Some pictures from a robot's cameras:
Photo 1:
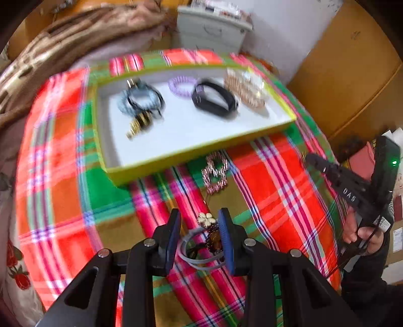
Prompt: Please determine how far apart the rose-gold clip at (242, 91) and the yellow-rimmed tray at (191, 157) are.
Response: 15.3 cm.

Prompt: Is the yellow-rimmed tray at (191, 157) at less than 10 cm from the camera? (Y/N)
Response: N.

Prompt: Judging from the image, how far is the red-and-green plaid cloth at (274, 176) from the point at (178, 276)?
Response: 16.5 cm.

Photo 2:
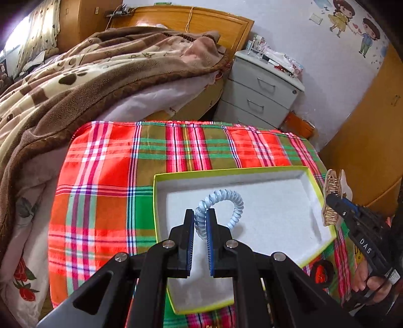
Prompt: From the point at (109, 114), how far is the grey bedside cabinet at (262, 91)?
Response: 73.3 cm.

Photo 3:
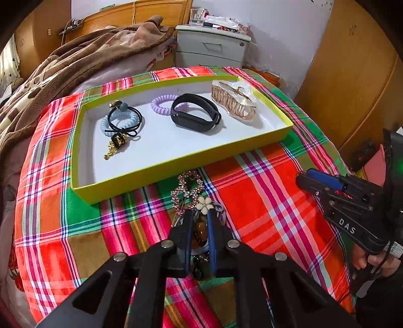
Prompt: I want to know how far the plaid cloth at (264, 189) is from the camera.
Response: 16.4 cm.

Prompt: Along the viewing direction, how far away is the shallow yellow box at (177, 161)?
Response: 13.4 cm.

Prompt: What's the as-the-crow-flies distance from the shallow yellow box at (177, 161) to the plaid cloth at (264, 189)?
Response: 10.2 cm.

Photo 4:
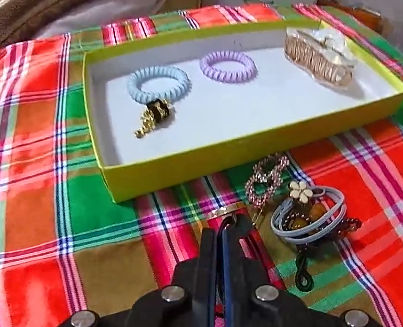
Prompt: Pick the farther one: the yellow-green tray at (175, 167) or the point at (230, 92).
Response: The point at (230, 92).

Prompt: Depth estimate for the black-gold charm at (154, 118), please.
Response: 21.6 cm.

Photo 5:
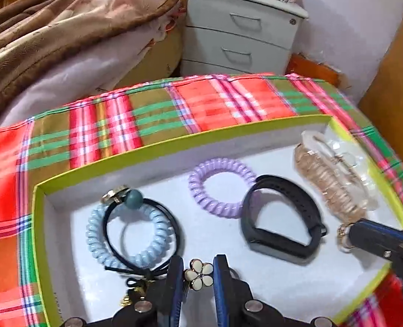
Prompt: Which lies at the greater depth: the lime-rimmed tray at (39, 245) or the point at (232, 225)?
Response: The point at (232, 225).

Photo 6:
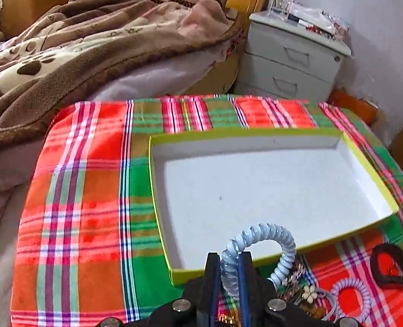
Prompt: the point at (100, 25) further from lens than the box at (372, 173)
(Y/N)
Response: Y.

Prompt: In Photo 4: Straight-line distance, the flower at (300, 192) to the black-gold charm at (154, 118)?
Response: 11.8 cm.

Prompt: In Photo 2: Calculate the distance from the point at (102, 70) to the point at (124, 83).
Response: 25.0 cm.

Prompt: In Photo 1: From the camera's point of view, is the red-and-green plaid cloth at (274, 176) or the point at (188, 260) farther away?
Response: The red-and-green plaid cloth at (274, 176).

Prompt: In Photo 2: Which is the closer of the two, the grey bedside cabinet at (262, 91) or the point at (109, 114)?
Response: The point at (109, 114).

